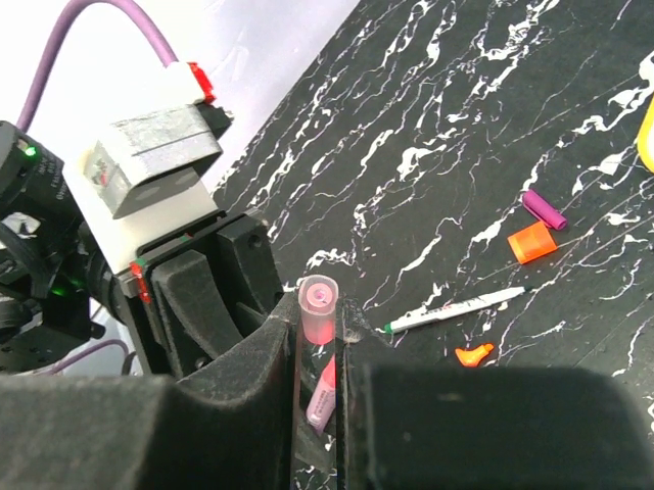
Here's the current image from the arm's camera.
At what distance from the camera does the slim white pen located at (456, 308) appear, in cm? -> ~37.8 cm.
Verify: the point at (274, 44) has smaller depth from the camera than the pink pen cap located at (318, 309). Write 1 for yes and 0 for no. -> 0
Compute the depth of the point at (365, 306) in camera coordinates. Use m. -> ~0.444 m.
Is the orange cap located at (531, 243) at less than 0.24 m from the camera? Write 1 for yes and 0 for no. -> 0
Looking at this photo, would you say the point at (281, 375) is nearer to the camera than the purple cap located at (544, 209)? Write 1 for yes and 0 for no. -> 1
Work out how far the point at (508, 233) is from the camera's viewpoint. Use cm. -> ~38.1 cm.
